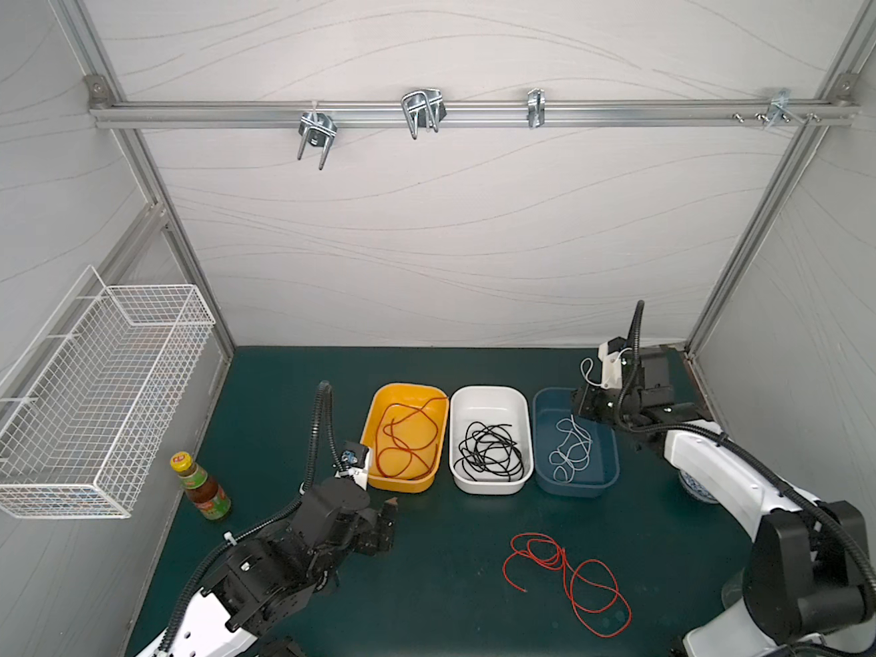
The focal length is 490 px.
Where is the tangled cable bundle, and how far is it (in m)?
(590, 588), 0.858 m
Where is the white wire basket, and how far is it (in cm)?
(79, 424), 69.3 cm
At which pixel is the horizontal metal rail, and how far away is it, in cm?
(101, 114), 78.6 cm
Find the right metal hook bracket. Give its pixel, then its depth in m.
(780, 105), 0.782 m
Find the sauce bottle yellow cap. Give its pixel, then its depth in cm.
(203, 491), 85.3 cm
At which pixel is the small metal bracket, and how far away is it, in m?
(537, 111), 0.801 m
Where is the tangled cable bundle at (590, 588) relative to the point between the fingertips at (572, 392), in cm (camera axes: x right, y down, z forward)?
1.7, 34.4, -5.7
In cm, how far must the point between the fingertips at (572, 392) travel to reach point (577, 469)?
18.4
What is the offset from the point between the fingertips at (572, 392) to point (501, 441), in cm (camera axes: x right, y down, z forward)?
-11.6, 10.4, 14.2
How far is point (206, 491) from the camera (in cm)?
86.0
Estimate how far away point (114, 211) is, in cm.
84.2
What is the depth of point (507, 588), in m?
0.862
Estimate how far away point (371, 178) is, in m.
0.921
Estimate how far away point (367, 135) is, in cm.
86.4
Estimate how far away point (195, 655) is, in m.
0.441
